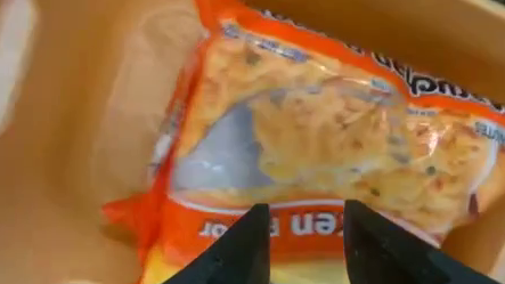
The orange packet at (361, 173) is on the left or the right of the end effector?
right

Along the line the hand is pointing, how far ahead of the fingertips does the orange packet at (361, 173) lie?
about 0.021 meters

